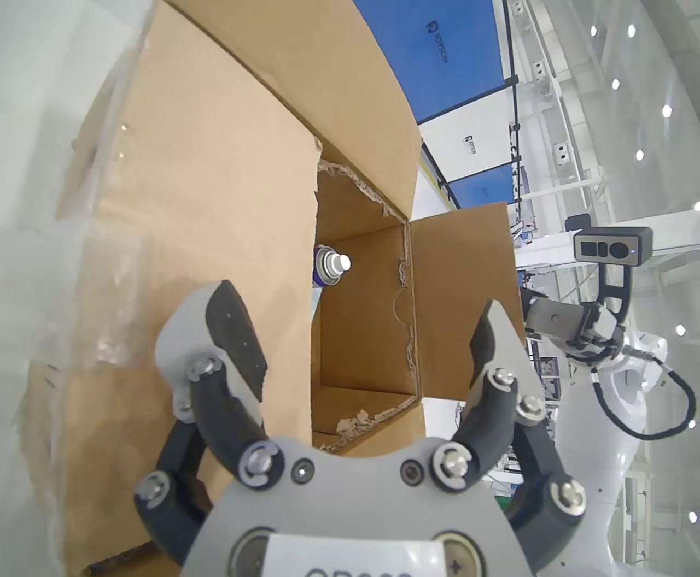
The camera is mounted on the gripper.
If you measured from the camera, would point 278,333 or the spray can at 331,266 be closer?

Point 278,333.

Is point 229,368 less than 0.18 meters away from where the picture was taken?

Yes

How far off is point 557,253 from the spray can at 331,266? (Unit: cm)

They're about 593.5 centimeters apart.

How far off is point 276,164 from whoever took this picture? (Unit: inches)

Estimated at 6.3 inches.

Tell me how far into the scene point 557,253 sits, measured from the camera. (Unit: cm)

Estimated at 478.2 centimeters.

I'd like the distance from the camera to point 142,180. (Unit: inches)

3.9 inches or so.

